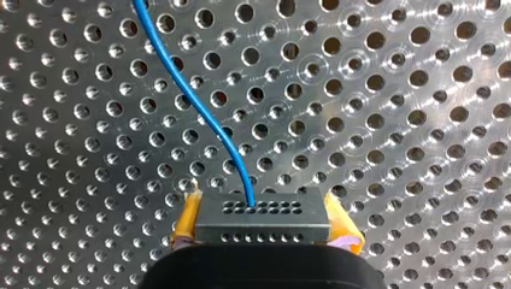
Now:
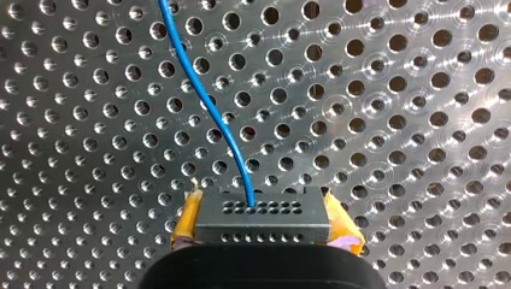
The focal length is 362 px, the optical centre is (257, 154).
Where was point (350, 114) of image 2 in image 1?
[328, 114]
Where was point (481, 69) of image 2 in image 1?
[459, 66]
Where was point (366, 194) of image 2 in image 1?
[346, 193]
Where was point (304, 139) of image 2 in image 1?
[282, 139]
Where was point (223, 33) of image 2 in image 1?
[196, 30]
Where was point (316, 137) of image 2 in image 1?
[294, 137]
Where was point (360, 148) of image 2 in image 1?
[339, 148]
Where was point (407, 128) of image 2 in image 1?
[386, 127]
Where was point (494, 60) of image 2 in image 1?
[473, 58]
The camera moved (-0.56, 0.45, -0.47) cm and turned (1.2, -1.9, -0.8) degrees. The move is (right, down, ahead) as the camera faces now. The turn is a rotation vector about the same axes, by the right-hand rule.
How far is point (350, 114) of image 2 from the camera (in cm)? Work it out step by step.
Match in image 1: (328, 114)
Lens distortion: small
Without the rotation = (328, 114) rotated by (-1.2, 1.9, 0.8) degrees = (341, 122)
Shift in x = 341 − 350 = -9 px, too small to triangulate
Estimated depth ≈ 19.4 cm
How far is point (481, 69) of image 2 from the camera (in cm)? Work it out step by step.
Match in image 1: (459, 66)
Lens distortion: small
Without the rotation = (459, 66) rotated by (-1.2, 1.9, 0.8) degrees = (475, 75)
Shift in x = 475 − 481 = -6 px, too small to triangulate
Estimated depth ≈ 17.6 cm
